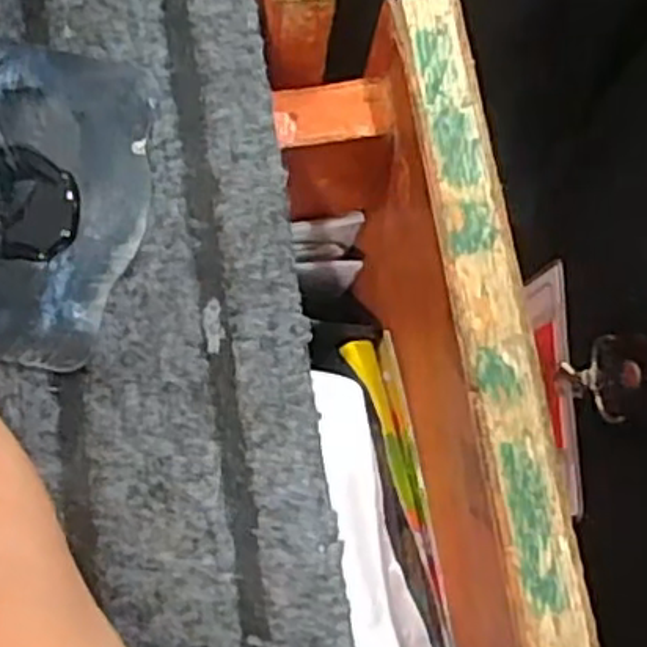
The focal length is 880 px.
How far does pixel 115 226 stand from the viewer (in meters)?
0.204

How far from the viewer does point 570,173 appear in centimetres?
37.4

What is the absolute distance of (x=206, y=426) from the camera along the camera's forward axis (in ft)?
0.653

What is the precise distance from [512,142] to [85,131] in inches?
9.01

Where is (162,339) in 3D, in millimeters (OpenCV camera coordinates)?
(-38, 4, 201)

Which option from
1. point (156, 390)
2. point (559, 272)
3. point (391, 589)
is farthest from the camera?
point (559, 272)

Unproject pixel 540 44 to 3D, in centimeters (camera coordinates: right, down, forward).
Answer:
(9.4, -12.3, 39.6)

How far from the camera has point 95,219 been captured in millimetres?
203

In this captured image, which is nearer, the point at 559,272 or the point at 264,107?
the point at 264,107

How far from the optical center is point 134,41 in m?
0.215

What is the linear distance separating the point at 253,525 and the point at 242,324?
45mm

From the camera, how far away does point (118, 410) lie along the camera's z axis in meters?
0.197

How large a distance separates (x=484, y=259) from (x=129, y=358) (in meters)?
0.088

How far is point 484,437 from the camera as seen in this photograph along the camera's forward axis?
0.210 meters

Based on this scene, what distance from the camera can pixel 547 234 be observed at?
363mm

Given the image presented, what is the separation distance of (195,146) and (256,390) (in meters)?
0.061

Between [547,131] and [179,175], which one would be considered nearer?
[179,175]

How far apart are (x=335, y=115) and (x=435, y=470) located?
108 millimetres

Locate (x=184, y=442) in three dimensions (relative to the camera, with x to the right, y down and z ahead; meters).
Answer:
(-0.032, 0.026, 0.197)

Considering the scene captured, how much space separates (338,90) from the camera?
24.7 cm

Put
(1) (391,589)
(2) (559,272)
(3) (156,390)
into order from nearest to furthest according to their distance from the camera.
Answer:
(3) (156,390) < (1) (391,589) < (2) (559,272)

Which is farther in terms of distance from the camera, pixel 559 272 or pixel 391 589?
pixel 559 272
